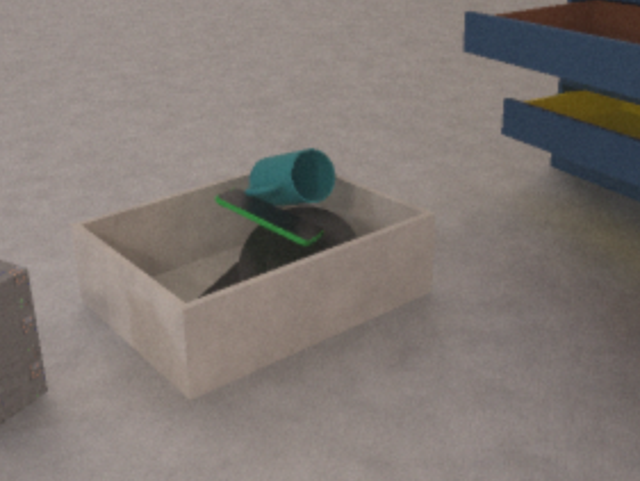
The point at <260, 101> is how far from the camera? [centimeters] Number only.
206
What's the depth of the point at <543, 51> in this frame? [centimeters] Number only.
122
What depth does the camera see the point at <365, 215> at? [centimeters] Number only.
121
depth check: the point at <137, 185> vs the point at <235, 233>, which is farther
point at <137, 185>
Taking depth into account, what's the distance between the point at <137, 185> and the point at <365, 215>? [centimeters] Number only.
54
